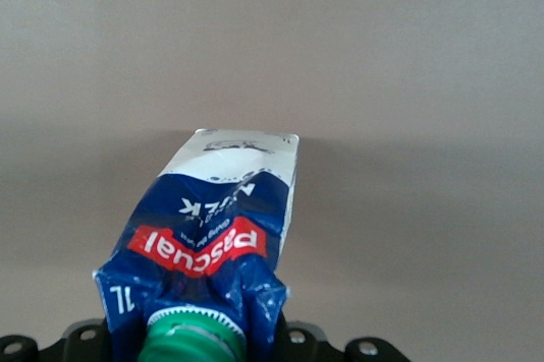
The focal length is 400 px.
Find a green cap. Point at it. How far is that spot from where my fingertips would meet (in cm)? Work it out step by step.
Where the fingertips would meet: at (202, 304), depth ≈ 16.4 cm
Green cap: at (191, 360), depth ≈ 10.3 cm
Forward = object depth - fingertip depth = 10.3 - 16.4 = -6.1 cm
Right of the fingertips ≈ 0.1 cm
Down from the fingertips ≈ -0.8 cm
Total distance = sqrt(forward^2 + right^2 + down^2) = sqrt((-6.1)^2 + 0.1^2 + (-0.8)^2) = 6.2 cm
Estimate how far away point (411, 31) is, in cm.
32.3
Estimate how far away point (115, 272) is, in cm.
11.2
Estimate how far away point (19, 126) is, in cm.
34.9
